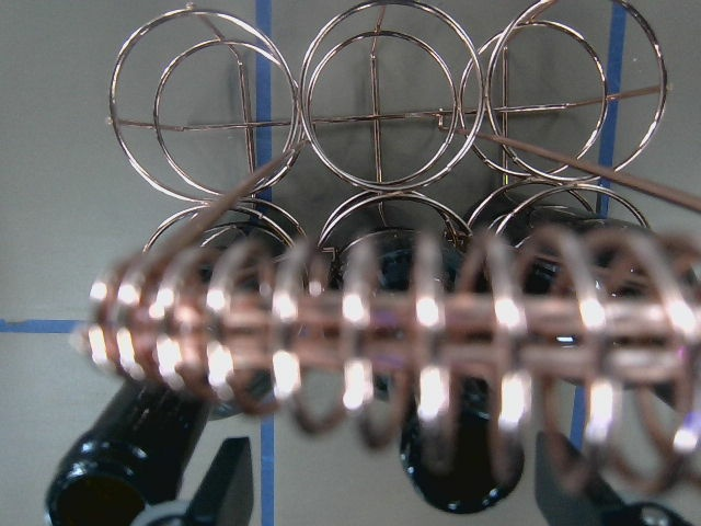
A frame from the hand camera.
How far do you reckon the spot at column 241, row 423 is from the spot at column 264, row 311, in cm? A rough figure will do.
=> 29 centimeters or so.
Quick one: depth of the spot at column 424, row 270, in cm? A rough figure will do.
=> It's roughly 12 centimeters from the lens.
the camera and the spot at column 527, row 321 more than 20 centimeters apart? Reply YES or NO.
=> NO
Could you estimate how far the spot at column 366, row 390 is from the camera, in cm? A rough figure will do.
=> Depth: 12 centimeters.
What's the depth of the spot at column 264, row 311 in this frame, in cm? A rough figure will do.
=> It's about 12 centimeters away.
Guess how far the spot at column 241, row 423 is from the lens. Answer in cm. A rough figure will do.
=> Roughly 38 centimeters.
